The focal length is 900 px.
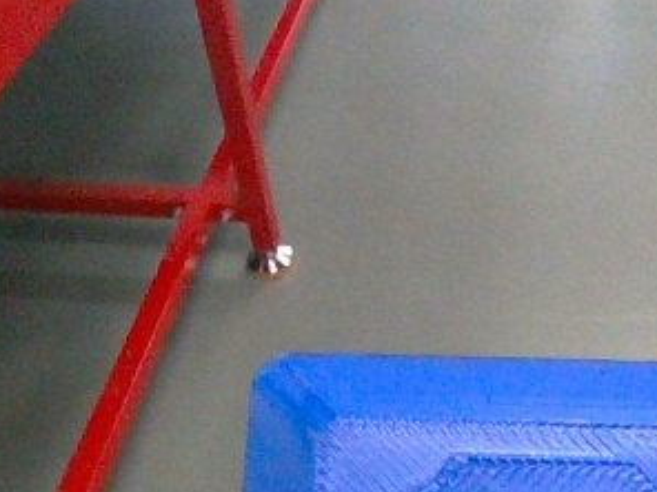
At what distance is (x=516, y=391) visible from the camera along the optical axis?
6.6 centimetres

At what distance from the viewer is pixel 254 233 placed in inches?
59.65

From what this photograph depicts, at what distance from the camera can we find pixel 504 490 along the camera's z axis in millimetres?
63

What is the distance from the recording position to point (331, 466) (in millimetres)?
65

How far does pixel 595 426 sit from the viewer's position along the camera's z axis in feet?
0.209

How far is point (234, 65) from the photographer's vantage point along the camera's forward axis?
1278 mm

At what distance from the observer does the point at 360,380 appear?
0.223 ft
